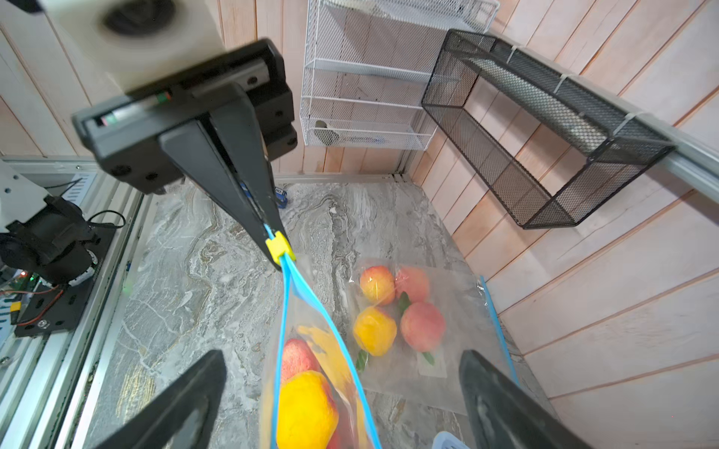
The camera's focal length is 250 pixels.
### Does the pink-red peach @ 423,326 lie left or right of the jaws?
Hmm, right.

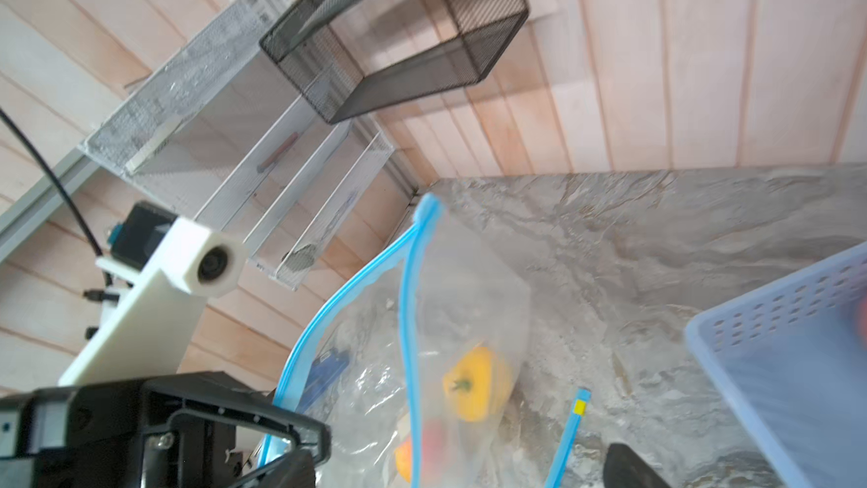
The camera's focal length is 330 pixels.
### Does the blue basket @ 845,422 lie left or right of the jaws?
Hmm, right.

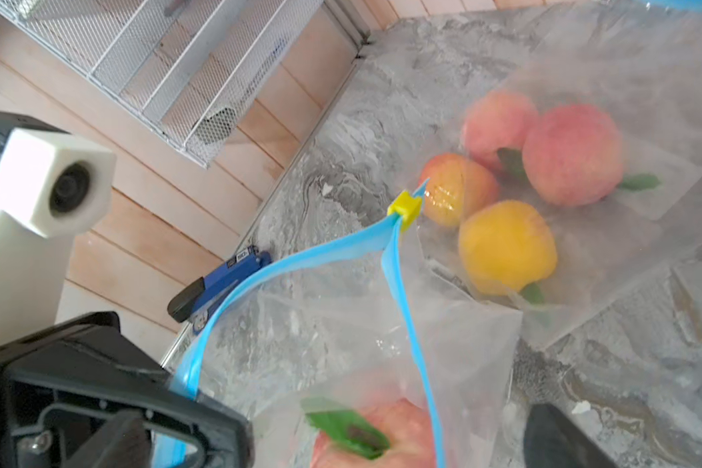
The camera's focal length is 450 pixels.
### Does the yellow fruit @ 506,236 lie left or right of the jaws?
Hmm, right.

